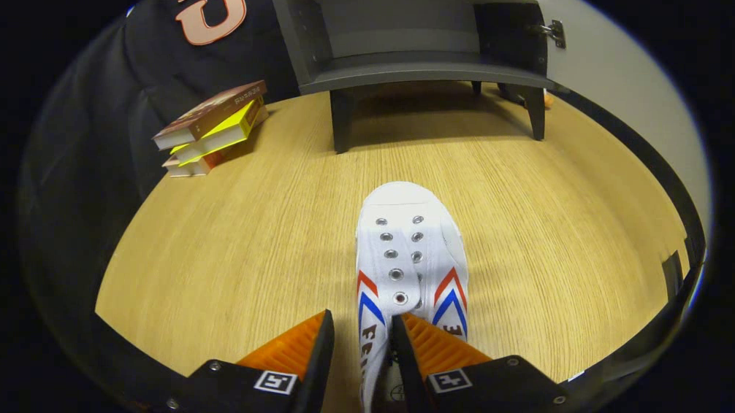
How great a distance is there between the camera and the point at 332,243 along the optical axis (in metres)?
0.22

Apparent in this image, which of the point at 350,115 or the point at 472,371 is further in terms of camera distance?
the point at 350,115

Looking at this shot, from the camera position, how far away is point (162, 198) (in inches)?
13.01

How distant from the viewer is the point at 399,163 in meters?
0.29

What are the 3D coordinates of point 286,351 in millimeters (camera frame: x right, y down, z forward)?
(-40, 81, 92)

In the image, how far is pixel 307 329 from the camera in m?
0.12

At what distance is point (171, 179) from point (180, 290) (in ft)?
1.02

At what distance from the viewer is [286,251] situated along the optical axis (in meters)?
0.22

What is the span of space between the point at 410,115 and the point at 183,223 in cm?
41.1

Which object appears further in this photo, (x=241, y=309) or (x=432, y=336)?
(x=241, y=309)

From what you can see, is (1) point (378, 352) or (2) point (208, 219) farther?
(2) point (208, 219)

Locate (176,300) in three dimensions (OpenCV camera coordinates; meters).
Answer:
(-0.220, 0.120, 0.188)

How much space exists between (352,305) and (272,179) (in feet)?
0.71

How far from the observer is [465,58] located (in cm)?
29.8

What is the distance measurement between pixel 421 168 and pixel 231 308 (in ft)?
0.89

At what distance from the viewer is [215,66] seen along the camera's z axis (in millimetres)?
502

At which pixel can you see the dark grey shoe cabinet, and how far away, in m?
(416, 63), 0.269 m

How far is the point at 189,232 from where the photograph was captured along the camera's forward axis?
256 millimetres

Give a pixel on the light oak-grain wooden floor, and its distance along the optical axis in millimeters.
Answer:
[241,252], 223 millimeters
